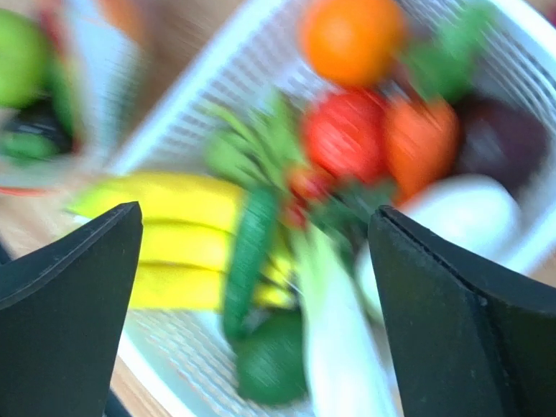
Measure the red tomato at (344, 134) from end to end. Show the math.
True span ≈ 6.5 cm
Endpoints: (343, 90), (345, 178)
Apparent span = √((345 − 343)² + (178 − 90)²) = 88 px
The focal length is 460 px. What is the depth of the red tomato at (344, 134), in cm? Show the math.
Depth = focal length × true span / apparent span = 460 × 6.5 / 88 = 34.0 cm
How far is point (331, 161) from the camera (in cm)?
33.0
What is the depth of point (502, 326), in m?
0.068
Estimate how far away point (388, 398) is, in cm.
25.7
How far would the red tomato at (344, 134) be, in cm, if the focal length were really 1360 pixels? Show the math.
Depth = focal length × true span / apparent span = 1360 × 6.5 / 88 = 100.5 cm
